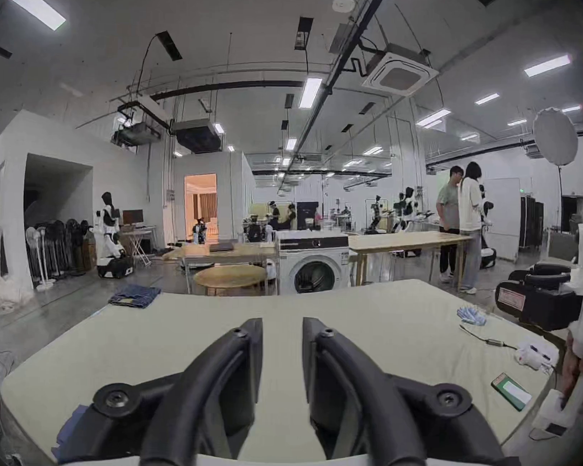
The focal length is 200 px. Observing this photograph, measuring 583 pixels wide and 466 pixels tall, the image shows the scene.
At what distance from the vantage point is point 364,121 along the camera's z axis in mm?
7739

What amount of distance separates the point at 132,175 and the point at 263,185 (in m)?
4.935

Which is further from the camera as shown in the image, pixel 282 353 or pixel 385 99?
pixel 385 99

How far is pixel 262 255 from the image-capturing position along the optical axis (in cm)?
159.6

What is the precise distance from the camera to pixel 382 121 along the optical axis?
21.457 ft

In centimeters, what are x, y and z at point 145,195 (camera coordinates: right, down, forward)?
(-436.7, -114.2, 502.0)

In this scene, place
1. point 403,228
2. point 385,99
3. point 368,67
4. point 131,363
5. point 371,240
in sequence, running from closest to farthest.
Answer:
point 131,363 → point 371,240 → point 368,67 → point 403,228 → point 385,99

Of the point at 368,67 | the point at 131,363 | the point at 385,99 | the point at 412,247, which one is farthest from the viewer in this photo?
the point at 385,99

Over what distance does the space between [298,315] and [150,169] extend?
6.324m

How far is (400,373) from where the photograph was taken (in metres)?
0.468

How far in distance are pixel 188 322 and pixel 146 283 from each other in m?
2.687

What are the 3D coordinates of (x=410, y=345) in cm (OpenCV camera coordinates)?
(43.9, 41.0, 59.7)

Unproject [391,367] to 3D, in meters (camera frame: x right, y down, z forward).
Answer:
(0.319, 0.422, 0.504)

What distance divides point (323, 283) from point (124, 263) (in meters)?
3.341

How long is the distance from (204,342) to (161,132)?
21.620ft

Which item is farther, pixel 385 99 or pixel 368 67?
pixel 385 99

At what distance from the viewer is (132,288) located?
0.970m

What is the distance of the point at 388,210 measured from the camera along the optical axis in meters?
6.378

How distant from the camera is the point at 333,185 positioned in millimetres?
8006

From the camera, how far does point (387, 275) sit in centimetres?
313.8

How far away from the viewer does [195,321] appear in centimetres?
80.6

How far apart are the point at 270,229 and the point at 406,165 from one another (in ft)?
18.330

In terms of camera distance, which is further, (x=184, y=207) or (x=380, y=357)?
(x=184, y=207)
